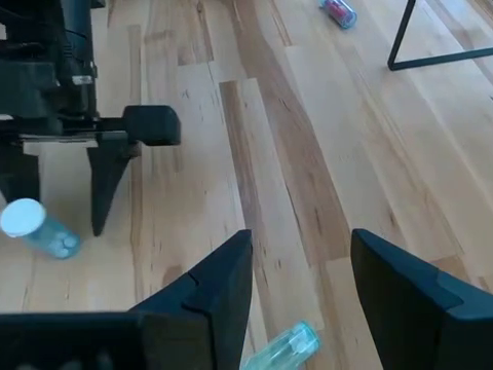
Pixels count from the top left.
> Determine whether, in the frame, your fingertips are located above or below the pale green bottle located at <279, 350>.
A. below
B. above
B. above
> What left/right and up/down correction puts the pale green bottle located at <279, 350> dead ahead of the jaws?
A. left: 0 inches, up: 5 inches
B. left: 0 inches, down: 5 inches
B. left: 0 inches, down: 5 inches
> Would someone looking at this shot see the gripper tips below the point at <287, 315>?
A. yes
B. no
B. no
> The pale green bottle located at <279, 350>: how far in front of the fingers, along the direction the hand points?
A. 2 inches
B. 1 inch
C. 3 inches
C. 3 inches
